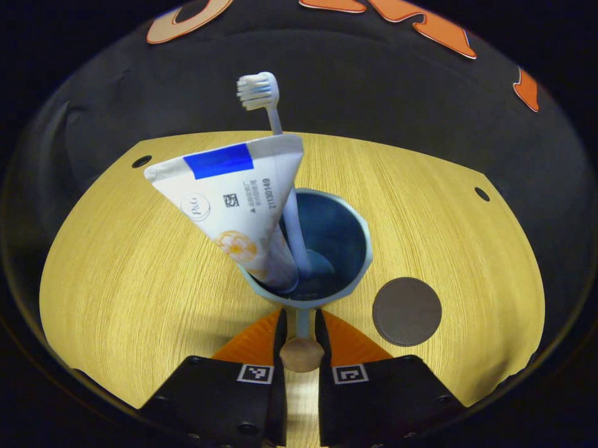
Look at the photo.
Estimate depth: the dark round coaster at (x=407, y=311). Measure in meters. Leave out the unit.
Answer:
0.218
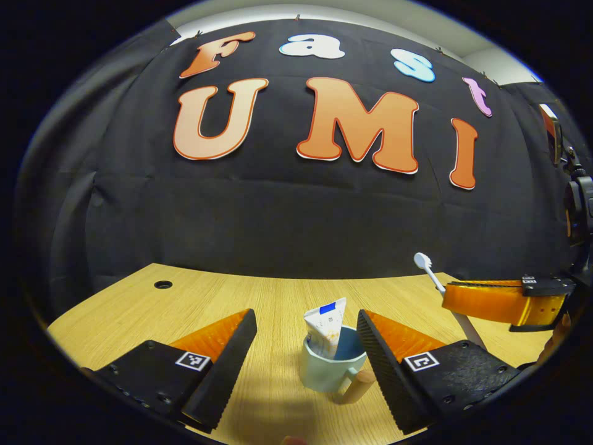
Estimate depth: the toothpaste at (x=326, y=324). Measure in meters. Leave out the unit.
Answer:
0.169
